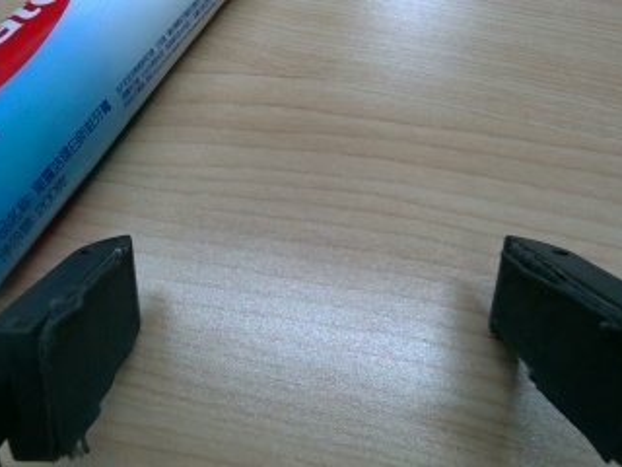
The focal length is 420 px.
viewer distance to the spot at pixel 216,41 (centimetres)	15
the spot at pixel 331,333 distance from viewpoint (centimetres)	10
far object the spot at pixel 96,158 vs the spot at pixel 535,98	spot at pixel 535,98
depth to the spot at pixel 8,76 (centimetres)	9
